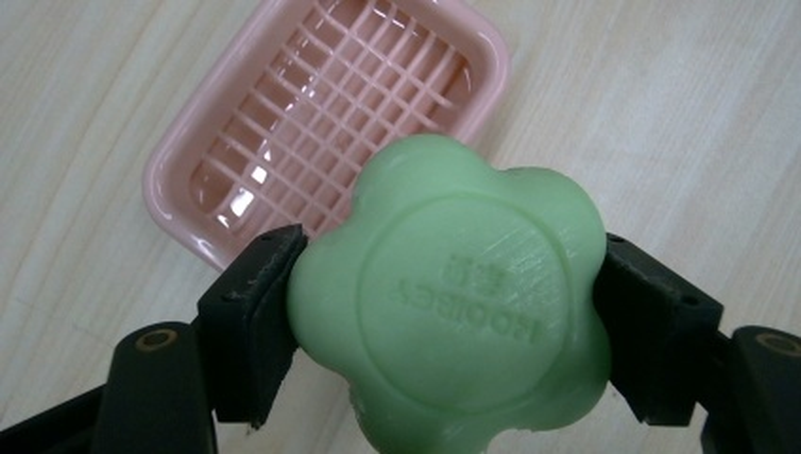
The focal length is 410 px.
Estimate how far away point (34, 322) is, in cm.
17.0
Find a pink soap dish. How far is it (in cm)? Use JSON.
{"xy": [342, 74], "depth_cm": 16.4}
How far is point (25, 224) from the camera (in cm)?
17.1
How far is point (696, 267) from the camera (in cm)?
17.1
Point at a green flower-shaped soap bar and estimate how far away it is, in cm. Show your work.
Pixel: (441, 290)
Edges: (289, 299), (589, 290)
Apparent span = √((589 - 289)² + (299 - 290)²) = 300 px
Actual span ≈ 5.7 cm
Distance = focal length × actual span / apparent span = 410 × 5.7 / 300 = 7.8 cm
